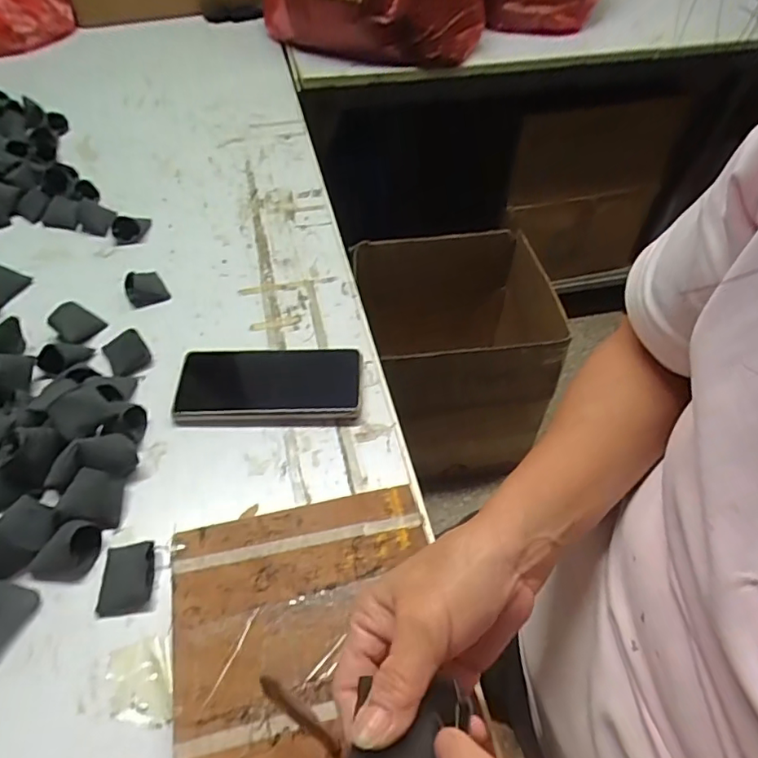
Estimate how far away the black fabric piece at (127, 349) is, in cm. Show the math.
Edges: (119, 334), (136, 373)
True size parallel to the image plane: about 3.9 cm
Size in the image = sqrt((136 - 119)^2 + (373 - 334)^2) = 43 px
Focal length: about 540 px
Distance from the camera = focal length * true size / size in the image = 540 * 3.9 / 43 = 49.0 cm
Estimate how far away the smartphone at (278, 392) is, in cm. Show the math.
Edges: (176, 388), (360, 388)
True size parallel to the image plane: about 16.3 cm
Size in the image = 360 - 176 = 184 px
Distance from the camera = focal length * true size / size in the image = 540 * 16.3 / 184 = 47.8 cm
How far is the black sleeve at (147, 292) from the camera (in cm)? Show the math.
Edges: (124, 290), (168, 290)
True size parallel to the image plane: about 4.5 cm
Size in the image = 168 - 124 = 44 px
Distance from the camera = focal length * true size / size in the image = 540 * 4.5 / 44 = 55.2 cm
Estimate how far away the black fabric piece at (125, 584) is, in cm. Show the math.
Edges: (135, 543), (119, 616)
True size parallel to the image plane: about 5.2 cm
Size in the image = sqrt((135 - 119)^2 + (616 - 543)^2) = 75 px
Distance from the camera = focal length * true size / size in the image = 540 * 5.2 / 75 = 37.4 cm
